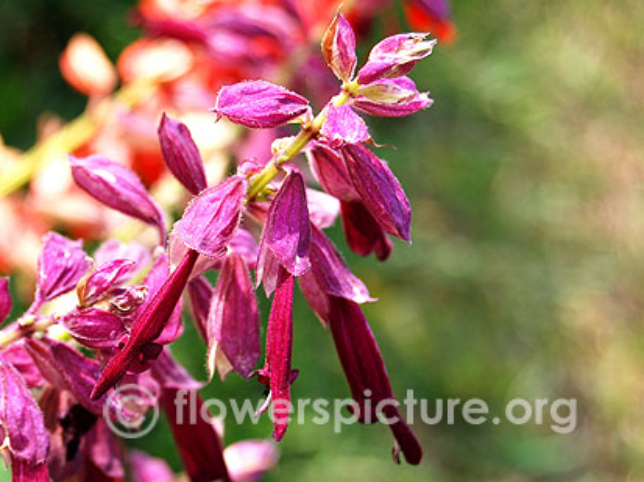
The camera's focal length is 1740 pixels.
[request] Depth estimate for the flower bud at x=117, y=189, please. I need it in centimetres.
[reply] 23.2 cm.
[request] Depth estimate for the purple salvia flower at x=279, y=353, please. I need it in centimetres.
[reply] 21.0 cm.
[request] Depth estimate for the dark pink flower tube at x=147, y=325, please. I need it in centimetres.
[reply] 20.7 cm.
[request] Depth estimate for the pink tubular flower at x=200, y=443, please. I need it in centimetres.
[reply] 23.8 cm.
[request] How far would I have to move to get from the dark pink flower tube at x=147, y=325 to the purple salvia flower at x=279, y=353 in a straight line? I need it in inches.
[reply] 0.6 in.
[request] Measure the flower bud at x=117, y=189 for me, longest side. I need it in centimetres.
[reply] 1.7 cm.
